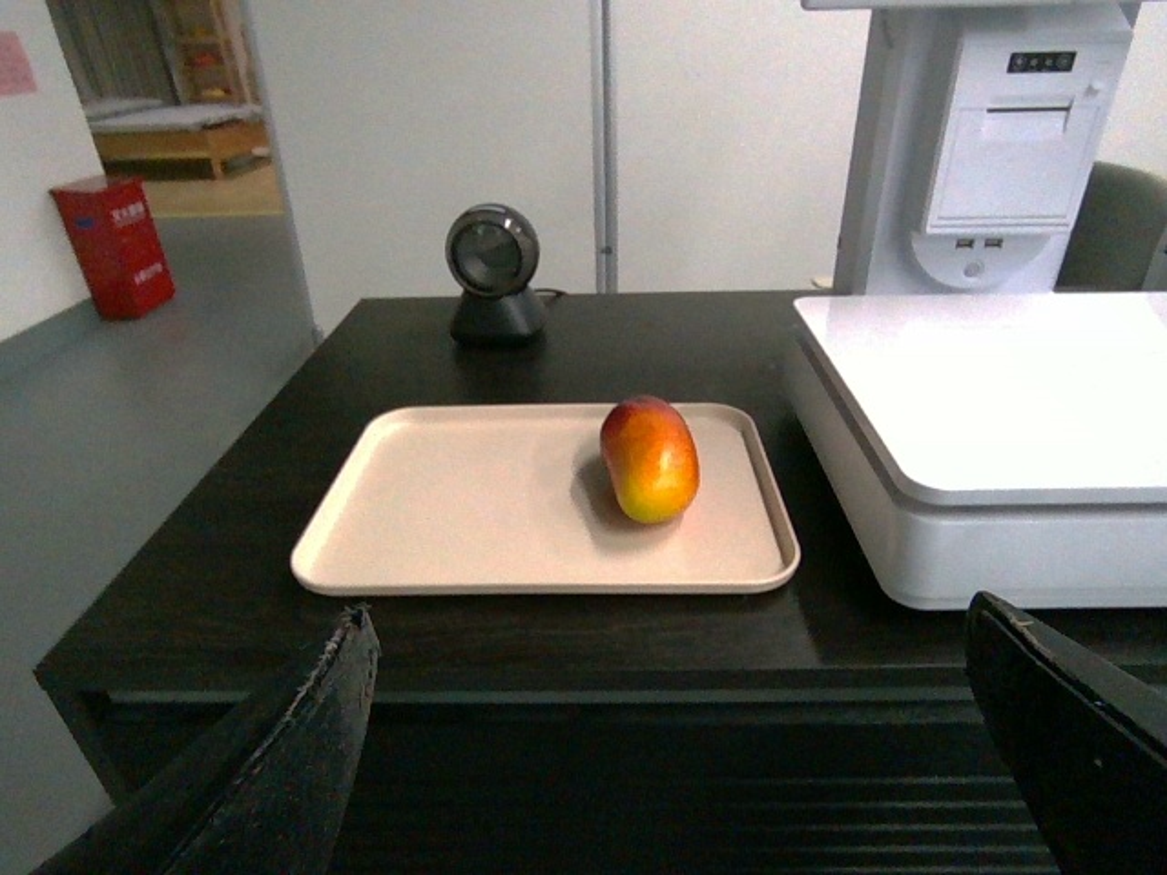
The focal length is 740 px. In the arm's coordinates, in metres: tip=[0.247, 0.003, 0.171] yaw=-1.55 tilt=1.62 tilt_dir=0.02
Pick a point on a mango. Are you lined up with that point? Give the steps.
Mango: pixel (651, 458)
Going straight down, the gripper lands: below the picture
Gap right in the picture: about 0.023 m
Gap up in the picture: about 0.322 m
Picture right, in the arm's axes = (cos(yaw), sin(yaw)) = (cos(-1.55), sin(-1.55)) = (0.021, -1.000)
Picture up, in the arm's axes = (-sin(yaw), cos(yaw)) = (1.000, 0.021)
Move = gap right * picture right + gap up * picture up = 0.023 * (0.021, -1.000) + 0.322 * (1.000, 0.021) = (0.322, -0.016) m
Target = tip + move = (0.247, 0.003) + (0.322, -0.016) = (0.569, -0.013) m
Length of the move = sqrt(0.322^2 + (-0.016)^2) = 0.322 m
Lined up (within 0.02 m)? 0.322 >= 0.02, so no
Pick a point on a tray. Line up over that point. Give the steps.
Tray: pixel (458, 511)
Going straight down, the gripper lands: below the picture
Gap right in the picture: about -0.105 m
Gap up in the picture: about 0.340 m
Picture right, in the arm's axes = (cos(yaw), sin(yaw)) = (cos(-1.55), sin(-1.55)) = (0.021, -1.000)
Picture up, in the arm's axes = (-sin(yaw), cos(yaw)) = (1.000, 0.021)
Move = gap right * picture right + gap up * picture up = -0.105 * (0.021, -1.000) + 0.340 * (1.000, 0.021) = (0.338, 0.112) m
Target = tip + move = (0.247, 0.003) + (0.338, 0.112) = (0.585, 0.115) m
Length of the move = sqrt(0.338^2 + 0.112^2) = 0.356 m
Lined up before the move (within 0.02 m)? 0.356 >= 0.02, so no
